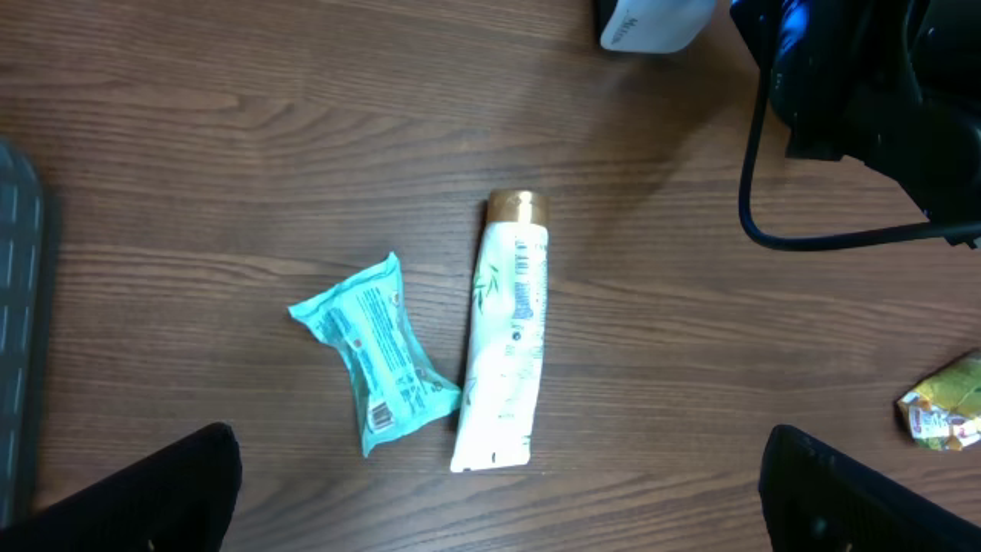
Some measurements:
Query: What's the lateral misalignment of the green packet near (356, 316) relative to the jaws?
Result: Left 0.095 meters.
Query: How far must the arm move sideways so the gripper is aligned with the white tube near (509, 305)?
Result: Right 0.013 meters.
Query: From the camera, how far is the white tube near (509, 305)?
Result: 0.365 meters.
Query: find the forward offset of the green packet near (356, 316) from the fingertips along the gripper's pointing direction
Result: 0.232 meters.
